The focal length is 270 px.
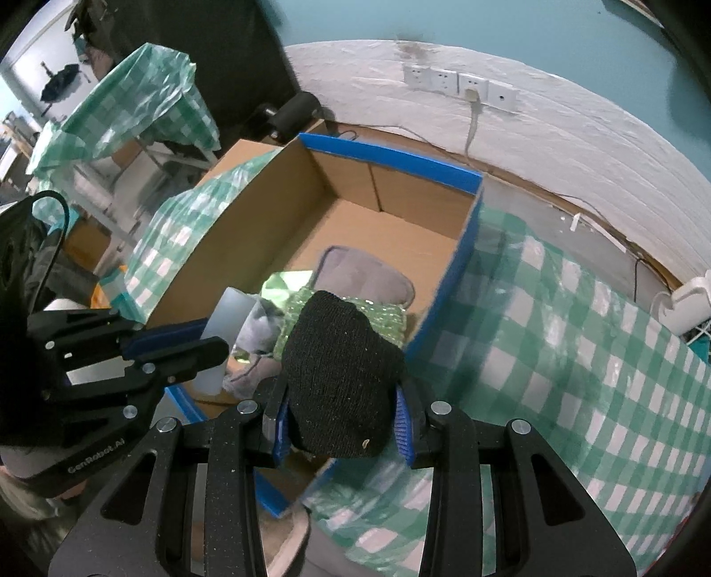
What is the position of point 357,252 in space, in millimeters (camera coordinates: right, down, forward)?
(15, -39, 309)

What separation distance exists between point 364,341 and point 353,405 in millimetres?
21

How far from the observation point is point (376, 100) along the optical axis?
31.25 inches

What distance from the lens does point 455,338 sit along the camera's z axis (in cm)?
25.3

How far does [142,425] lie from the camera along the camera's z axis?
0.08 m

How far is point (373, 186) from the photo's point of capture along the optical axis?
309mm

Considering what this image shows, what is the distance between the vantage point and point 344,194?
1.194 feet

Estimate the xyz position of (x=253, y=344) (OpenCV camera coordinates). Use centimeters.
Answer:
(-7.8, 4.9, 22.4)

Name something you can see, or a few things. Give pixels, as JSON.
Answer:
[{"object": "checked cloth", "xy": [577, 355]}]

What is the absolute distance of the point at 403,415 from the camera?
0.08m

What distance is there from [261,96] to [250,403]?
1105 mm

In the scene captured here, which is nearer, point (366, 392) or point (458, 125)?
point (366, 392)

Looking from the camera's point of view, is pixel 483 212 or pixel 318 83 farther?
pixel 318 83

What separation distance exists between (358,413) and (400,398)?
15 millimetres

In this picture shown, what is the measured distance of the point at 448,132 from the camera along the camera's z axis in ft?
2.44

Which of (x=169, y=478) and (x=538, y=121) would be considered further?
(x=538, y=121)

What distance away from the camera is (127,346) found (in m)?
0.11

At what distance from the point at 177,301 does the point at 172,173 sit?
149.6 cm
